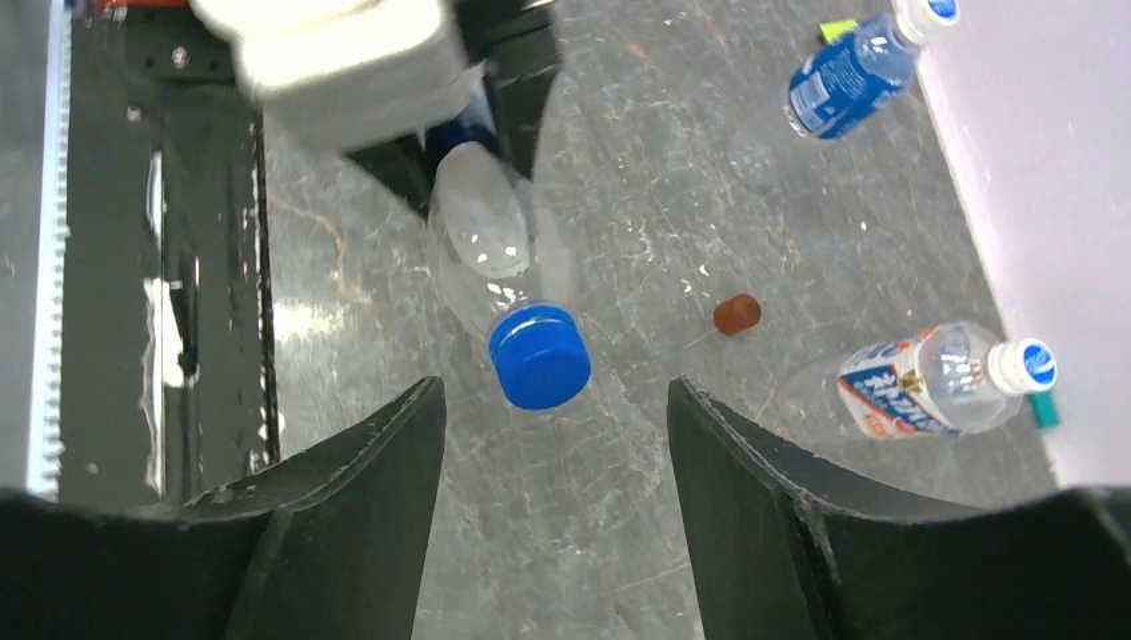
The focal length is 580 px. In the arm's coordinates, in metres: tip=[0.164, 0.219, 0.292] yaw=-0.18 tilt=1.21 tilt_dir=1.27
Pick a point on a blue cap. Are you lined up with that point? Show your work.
Blue cap: at (535, 346)
Where the gripper would land, going straight down: (520, 409)
Offset right in the picture ≈ 0.002 m
Offset up in the picture ≈ 0.019 m
Picture right, in the arm's axes = (cos(yaw), sin(yaw)) = (cos(-0.18), sin(-0.18)) = (0.984, -0.179)
Picture up, in the arm's axes = (-sin(yaw), cos(yaw)) = (0.179, 0.984)
Move = offset right × picture right + offset up × picture up = 0.002 × (0.984, -0.179) + 0.019 × (0.179, 0.984) = (0.005, 0.018) m
New position = tip + move = (0.164, 0.219) + (0.005, 0.018) = (0.169, 0.237) m
Distance to move = √(0.005² + 0.018²) = 0.019 m
Lined up (within 0.02 m)? 0.019 < 0.02, so yes
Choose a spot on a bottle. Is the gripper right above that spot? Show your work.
Bottle: at (858, 72)
Where the gripper would land, going straight down: (520, 409)
Offset right in the picture ≈ 0.257 m
Offset up in the picture ≈ 0.261 m
Picture right, in the arm's axes = (cos(yaw), sin(yaw)) = (cos(-0.18), sin(-0.18)) = (0.984, -0.179)
Picture up, in the arm's axes = (-sin(yaw), cos(yaw)) = (0.179, 0.984)
Move = offset right × picture right + offset up × picture up = 0.257 × (0.984, -0.179) + 0.261 × (0.179, 0.984) = (0.300, 0.211) m
New position = tip + move = (0.164, 0.219) + (0.300, 0.211) = (0.464, 0.430) m
Distance to move = √(0.300² + 0.211²) = 0.367 m
Lined up (within 0.02 m)? 0.367 ≥ 0.02, so no
